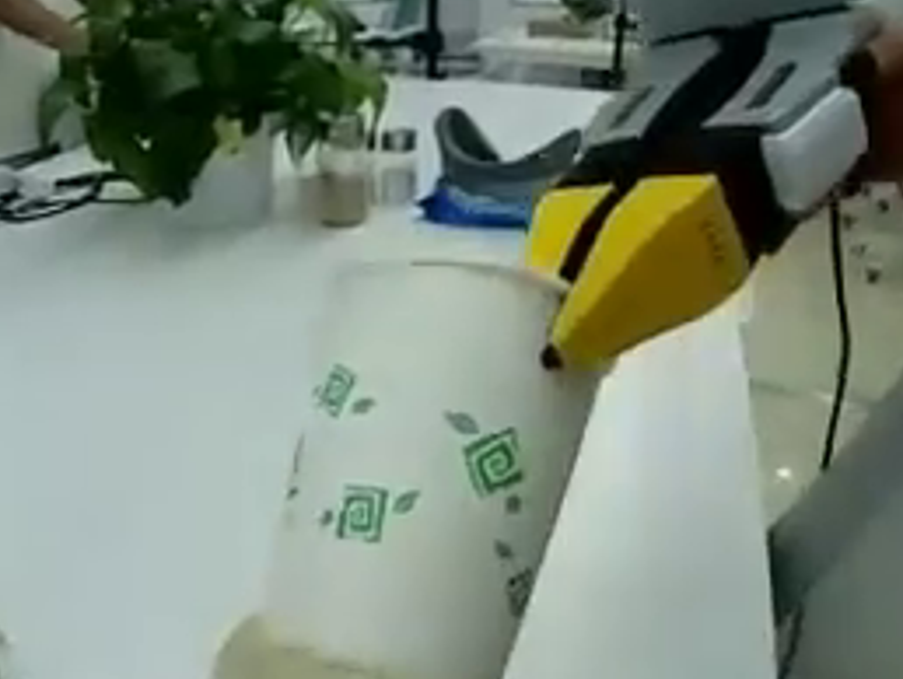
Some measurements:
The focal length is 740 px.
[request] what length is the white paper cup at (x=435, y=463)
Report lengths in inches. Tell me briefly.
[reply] Roughly 3.2 inches.
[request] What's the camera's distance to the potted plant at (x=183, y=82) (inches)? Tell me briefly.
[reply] Maybe 25.3 inches.
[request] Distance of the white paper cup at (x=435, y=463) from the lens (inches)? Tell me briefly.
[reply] Looks like 5.4 inches.
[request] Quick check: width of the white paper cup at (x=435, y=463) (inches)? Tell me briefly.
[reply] About 2.1 inches.
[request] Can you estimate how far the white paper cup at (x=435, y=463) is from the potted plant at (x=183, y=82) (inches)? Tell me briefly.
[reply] About 25.7 inches.
